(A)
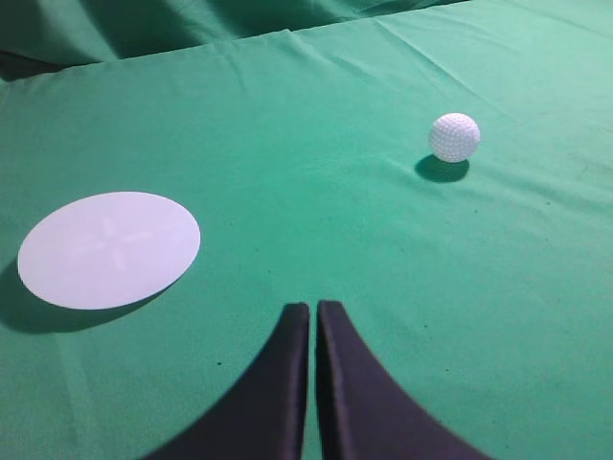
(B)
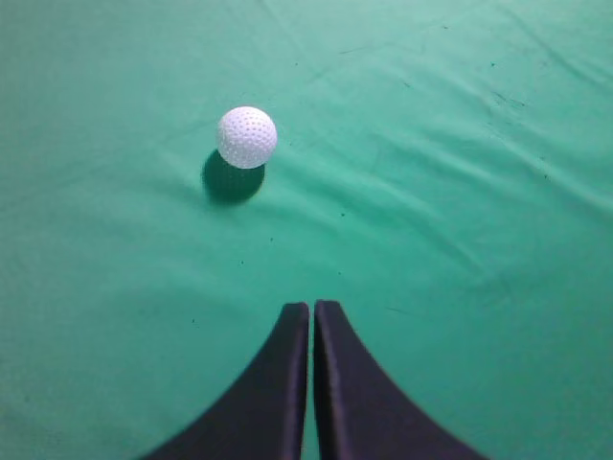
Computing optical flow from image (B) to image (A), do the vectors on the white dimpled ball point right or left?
right

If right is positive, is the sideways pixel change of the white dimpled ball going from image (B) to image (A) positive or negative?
positive

